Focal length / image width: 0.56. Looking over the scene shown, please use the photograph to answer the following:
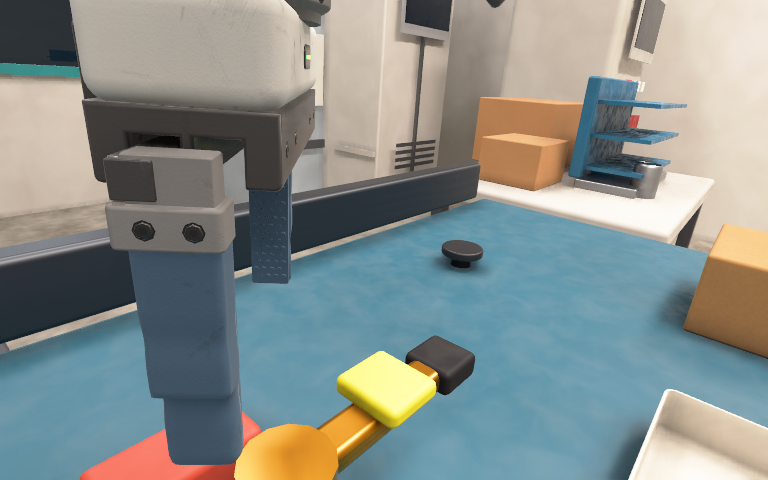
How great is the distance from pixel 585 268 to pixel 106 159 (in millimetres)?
868

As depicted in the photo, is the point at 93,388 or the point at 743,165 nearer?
the point at 93,388

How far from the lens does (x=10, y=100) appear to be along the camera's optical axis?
123.29 inches

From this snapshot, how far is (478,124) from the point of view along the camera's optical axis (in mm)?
2278

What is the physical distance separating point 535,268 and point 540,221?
325 millimetres

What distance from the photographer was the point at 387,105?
3477mm

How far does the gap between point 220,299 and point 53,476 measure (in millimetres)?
377

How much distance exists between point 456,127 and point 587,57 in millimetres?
2340

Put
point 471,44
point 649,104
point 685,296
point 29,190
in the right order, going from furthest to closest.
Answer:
point 471,44
point 29,190
point 649,104
point 685,296

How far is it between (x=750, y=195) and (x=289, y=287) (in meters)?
4.291

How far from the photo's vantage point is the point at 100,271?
1.787ft

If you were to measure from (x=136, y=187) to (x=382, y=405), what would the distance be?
197 millimetres

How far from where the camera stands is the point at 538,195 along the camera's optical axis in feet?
5.496

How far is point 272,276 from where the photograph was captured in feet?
0.802

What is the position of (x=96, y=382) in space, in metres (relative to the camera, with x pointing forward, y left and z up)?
(0.460, 0.301, -0.149)

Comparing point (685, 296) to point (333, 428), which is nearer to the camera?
point (333, 428)

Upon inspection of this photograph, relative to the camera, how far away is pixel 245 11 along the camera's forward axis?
9.8 centimetres

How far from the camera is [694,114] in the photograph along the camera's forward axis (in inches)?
145.81

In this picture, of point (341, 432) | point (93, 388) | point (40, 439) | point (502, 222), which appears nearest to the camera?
point (341, 432)

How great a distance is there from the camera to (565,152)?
6.149 feet

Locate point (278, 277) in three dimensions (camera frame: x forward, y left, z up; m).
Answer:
(0.245, 0.059, -0.021)

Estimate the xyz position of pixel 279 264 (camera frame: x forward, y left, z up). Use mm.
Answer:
(242, 58, -13)
